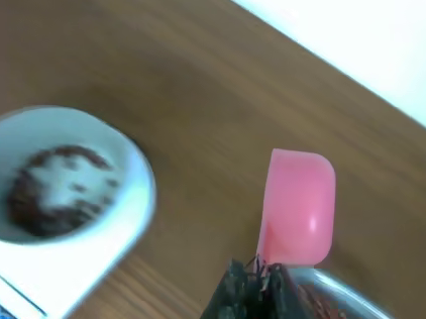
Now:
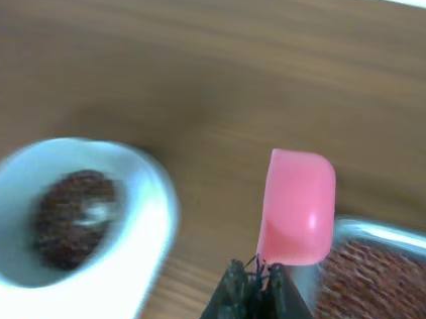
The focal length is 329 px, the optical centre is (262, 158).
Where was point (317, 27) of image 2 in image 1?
[318, 93]
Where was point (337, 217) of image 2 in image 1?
hidden
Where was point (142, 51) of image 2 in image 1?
[162, 56]
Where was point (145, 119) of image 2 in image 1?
[146, 117]
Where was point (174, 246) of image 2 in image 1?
[138, 243]
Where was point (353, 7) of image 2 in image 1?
[351, 88]
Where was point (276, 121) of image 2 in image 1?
[262, 160]
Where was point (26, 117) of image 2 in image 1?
[28, 74]
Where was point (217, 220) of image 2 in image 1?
[186, 231]
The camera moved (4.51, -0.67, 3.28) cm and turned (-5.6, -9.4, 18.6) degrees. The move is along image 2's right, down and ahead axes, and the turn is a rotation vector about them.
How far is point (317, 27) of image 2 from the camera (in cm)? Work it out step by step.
Match in image 1: (318, 93)
Lens distortion: small
Corrected for the turn = (318, 93) rotated by (5.6, 9.4, -18.6) degrees = (346, 32)
Shift in x = 346 - 317 = 29 px
Pixels from centre = 346 - 262 = 84 px
Depth = (focal length * move right - pixels from centre * move ahead) / shift = (329 * 4.51 - 84 * 3.28) / 29 = (1483.79 - 275.52) / 29 = 1208.27 / 29 = 41.7 cm
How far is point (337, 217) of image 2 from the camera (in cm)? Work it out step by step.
Match in image 1: hidden, so can't triangulate
Depth by eye ~ 32.7 cm
